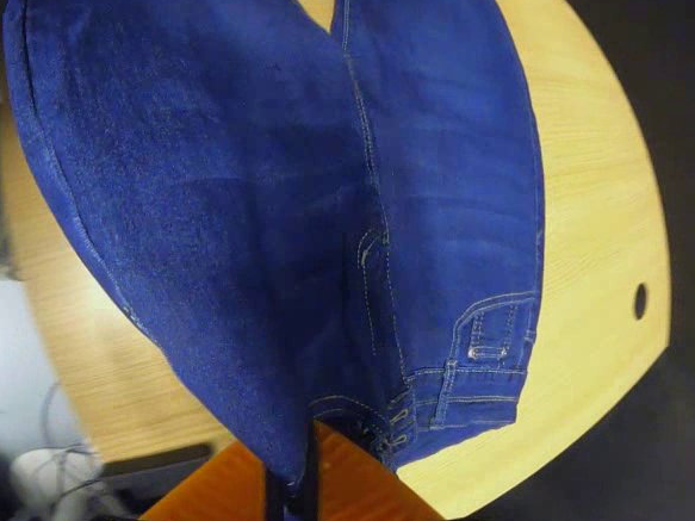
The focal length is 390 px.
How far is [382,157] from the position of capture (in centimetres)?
20.0

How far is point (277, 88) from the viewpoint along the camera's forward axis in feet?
0.529

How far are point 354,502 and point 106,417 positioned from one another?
16.3 cm

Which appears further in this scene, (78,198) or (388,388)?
(388,388)

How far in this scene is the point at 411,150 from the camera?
0.671 ft

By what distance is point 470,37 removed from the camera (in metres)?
0.227

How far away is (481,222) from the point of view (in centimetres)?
22.1

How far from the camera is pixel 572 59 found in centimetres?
31.8

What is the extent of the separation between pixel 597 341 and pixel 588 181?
180 millimetres

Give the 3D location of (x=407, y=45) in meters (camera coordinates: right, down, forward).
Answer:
(0.042, -0.149, 0.200)

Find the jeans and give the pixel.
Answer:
(236, 167)

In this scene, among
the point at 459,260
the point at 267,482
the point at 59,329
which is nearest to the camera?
the point at 267,482

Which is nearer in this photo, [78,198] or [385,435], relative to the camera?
[78,198]

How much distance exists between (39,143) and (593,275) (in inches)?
15.87

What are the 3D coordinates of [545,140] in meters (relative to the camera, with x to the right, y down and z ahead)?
(0.175, -0.116, 0.284)

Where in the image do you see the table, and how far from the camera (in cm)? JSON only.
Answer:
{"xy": [583, 190], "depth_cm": 30.1}

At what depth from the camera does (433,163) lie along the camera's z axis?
209mm

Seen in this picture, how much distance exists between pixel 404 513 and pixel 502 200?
0.680ft

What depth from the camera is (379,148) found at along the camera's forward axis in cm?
20.0
